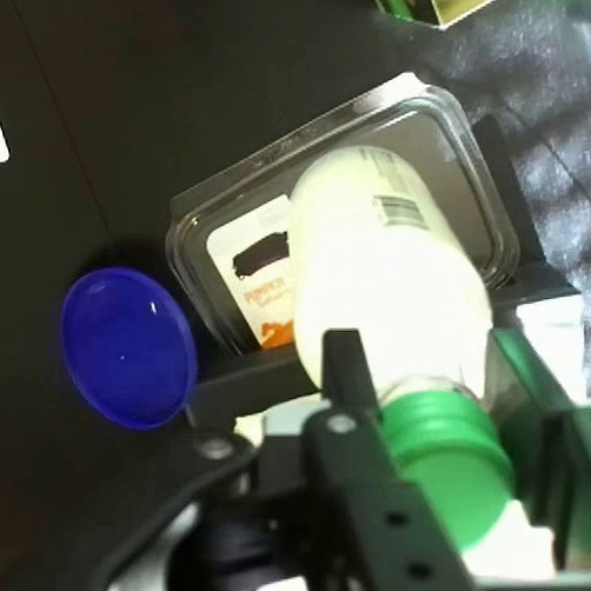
Would you mind estimating how wide the blue lid @ column 124, row 329 is in centimetres? Leave out the unit.

7.3

What depth would a depth sensor at the camera report for the blue lid @ column 124, row 329 in centimetres? Leave out the unit.

47.2

